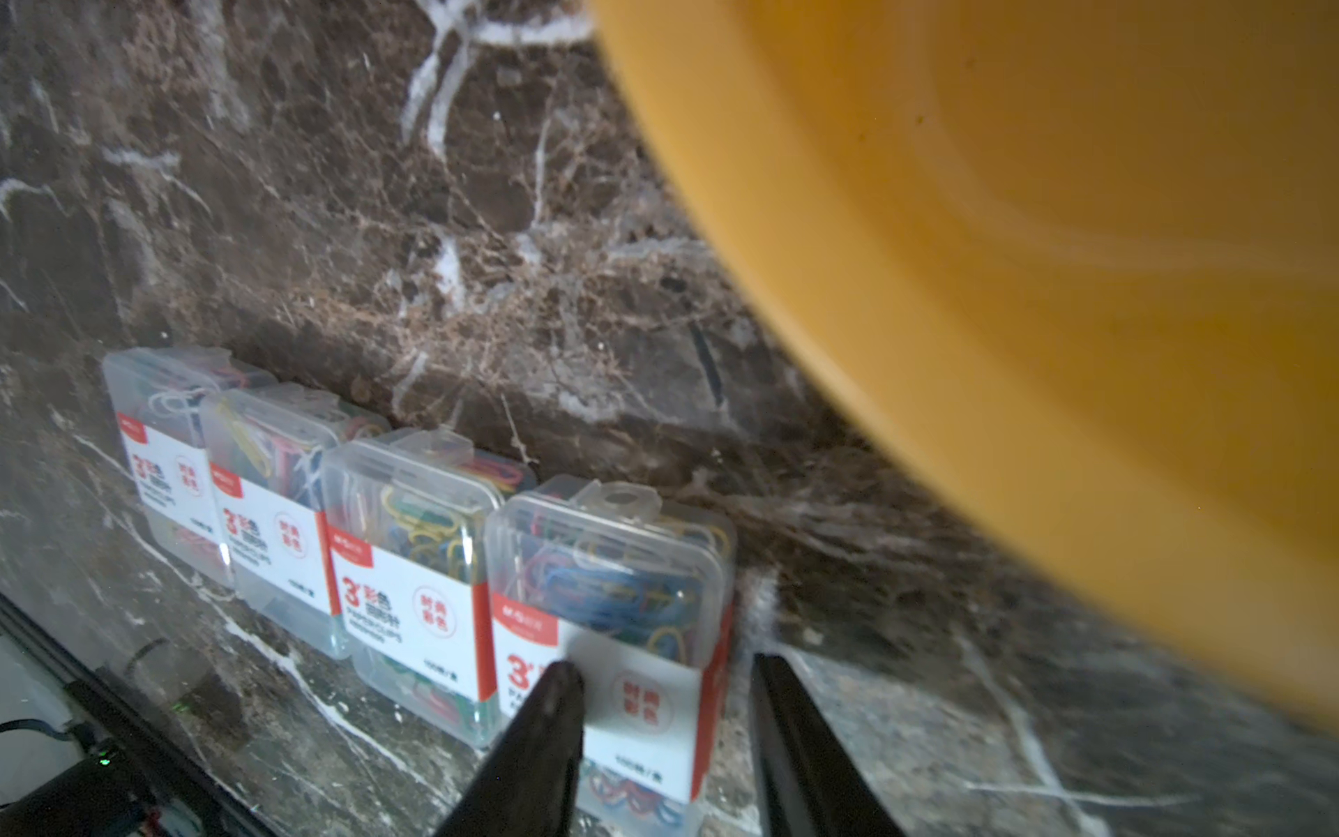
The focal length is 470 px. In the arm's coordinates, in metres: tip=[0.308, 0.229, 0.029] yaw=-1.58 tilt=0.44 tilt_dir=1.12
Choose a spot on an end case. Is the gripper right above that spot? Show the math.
End case: pixel (616, 601)
Spot straight below the gripper: (670, 682)
Gap right in the image ≈ -0.010 m
Gap up in the image ≈ 0.017 m
Image right, in the arm's axes = (cos(yaw), sin(yaw)) = (cos(-1.58), sin(-1.58)) = (-0.009, -1.000)
Image up, in the arm's axes = (-sin(yaw), cos(yaw)) = (1.000, -0.009)
Move = gap right * image right + gap up * image up = -0.010 * (-0.009, -1.000) + 0.017 * (1.000, -0.009) = (0.017, 0.010) m
Target = tip + move = (0.308, 0.229) + (0.017, 0.010) = (0.325, 0.239) m
Distance to move = sqrt(0.017^2 + 0.010^2) = 0.01972 m
Lined up (within 0.02 m)? 0.01972 < 0.02, so yes
